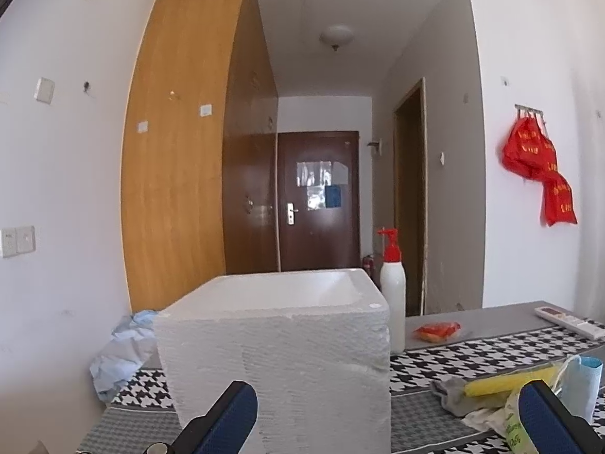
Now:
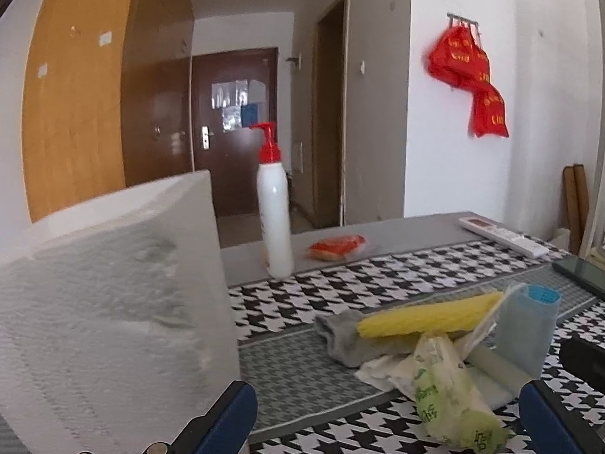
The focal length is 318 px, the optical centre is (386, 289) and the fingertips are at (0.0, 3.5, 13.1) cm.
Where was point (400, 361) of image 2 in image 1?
[494, 412]
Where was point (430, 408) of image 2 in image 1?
[516, 437]
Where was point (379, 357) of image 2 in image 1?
[479, 409]
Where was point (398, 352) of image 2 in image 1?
[493, 406]
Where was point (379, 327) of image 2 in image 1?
[479, 388]
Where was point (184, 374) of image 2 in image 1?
[378, 400]
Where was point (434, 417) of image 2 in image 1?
[519, 442]
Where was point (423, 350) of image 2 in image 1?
[511, 401]
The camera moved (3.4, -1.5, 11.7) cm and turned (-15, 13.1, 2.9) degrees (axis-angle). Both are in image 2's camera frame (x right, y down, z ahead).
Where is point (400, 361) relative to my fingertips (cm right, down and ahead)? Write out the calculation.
Same point in image 1: (494, 412)
Lens distortion: too large to triangulate
Depth by eye ≈ 25.2 cm
Right of the camera = (x - centre x) × depth / focal length = (400 - 386) × 25.2 / 318 = 1.1 cm
Down from the camera = (y - centre y) × depth / focal length = (361 - 289) × 25.2 / 318 = 5.7 cm
Offset = (right, down, depth) - fingertips = (1.1, 5.7, 25.2) - (0.0, 3.5, 13.1) = (1.1, 2.2, 12.1) cm
Would closing now pinch that exact spot? no
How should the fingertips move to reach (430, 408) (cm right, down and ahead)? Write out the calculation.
Same point in image 1: (516, 437)
Lens distortion: too large to triangulate
Depth by eye ≈ 18.9 cm
Right of the camera ≈ 2.8 cm
Down from the camera ≈ 7.4 cm
Offset = (right, down, depth) - fingertips = (2.8, 7.4, 18.9) - (0.0, 3.5, 13.1) = (2.8, 3.9, 5.8) cm
Would closing now pinch that exact spot? no
